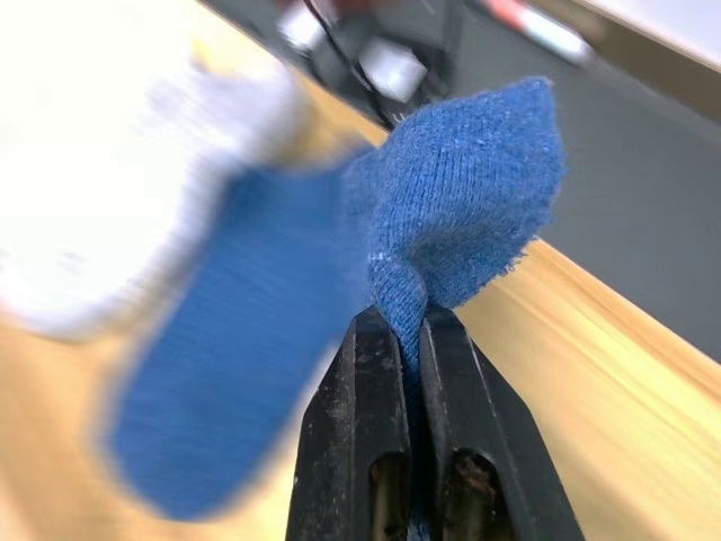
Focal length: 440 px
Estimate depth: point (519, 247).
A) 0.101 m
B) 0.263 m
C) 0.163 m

A

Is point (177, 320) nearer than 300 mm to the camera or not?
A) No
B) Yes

B

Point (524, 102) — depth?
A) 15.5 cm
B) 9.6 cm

B

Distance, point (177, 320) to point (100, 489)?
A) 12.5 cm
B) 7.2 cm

B

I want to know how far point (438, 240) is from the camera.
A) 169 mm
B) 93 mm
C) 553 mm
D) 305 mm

B

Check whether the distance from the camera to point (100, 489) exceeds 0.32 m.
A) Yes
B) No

B

